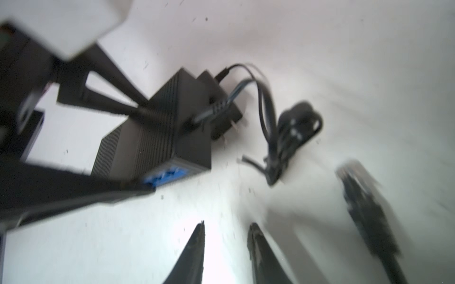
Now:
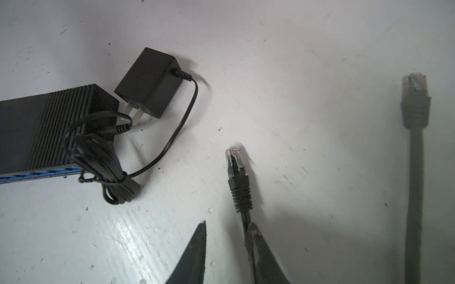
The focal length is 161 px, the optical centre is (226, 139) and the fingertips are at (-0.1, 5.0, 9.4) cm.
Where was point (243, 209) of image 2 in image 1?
[383, 254]
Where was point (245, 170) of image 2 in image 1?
[374, 197]
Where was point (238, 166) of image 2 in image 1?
[362, 191]
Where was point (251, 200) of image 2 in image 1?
[396, 242]
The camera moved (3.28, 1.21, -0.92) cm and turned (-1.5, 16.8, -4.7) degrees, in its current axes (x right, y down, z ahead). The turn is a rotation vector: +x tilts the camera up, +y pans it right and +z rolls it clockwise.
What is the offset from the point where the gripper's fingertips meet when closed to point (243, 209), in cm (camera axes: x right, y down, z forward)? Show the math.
In image 1: (383, 254)
Lens distortion: small
With the camera's turn undone = (383, 254) rotated by (1.5, -16.8, 4.7) degrees = (301, 236)
Shift in x = 301 - 243 = 58 px
Pixels from centre = 301 - 226 = 75 px
Depth = (focal length * move right - pixels from centre * move ahead) / shift = (161 * 3.28 - 75 * (-0.92)) / 58 = (528.08 - (-69)) / 58 = 597.08 / 58 = 10.3 cm
Right of the camera ~ 1.0 cm
Down from the camera ~ 4.3 cm
Offset = (right, down, depth) - fingertips = (1.0, 4.3, 10.3) - (-0.1, 5.0, 9.4) = (1.1, -0.7, 0.9) cm
Between the fingers? maybe
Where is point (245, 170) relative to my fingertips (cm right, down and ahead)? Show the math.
In image 1: (374, 197)
Lens distortion: small
With the camera's turn undone = (374, 197) rotated by (1.5, -16.8, 4.7) degrees = (299, 190)
Shift in x = 299 - 245 = 54 px
Pixels from centre = 299 - 226 = 73 px
Depth = (focal length * move right - pixels from centre * move ahead) / shift = (161 * 3.28 - 73 * (-0.92)) / 54 = (528.08 - (-67.16)) / 54 = 595.24 / 54 = 11.0 cm
Right of the camera = (x - centre x) * depth / focal length = (245 - 226) * 11.0 / 161 = 1.3 cm
Down from the camera = (y - centre y) * depth / focal length = (170 - 139) * 11.0 / 161 = 2.1 cm
Offset = (right, down, depth) - fingertips = (1.3, 2.1, 11.0) - (-0.1, 5.0, 9.4) = (1.4, -2.9, 1.6) cm
Between the fingers? no
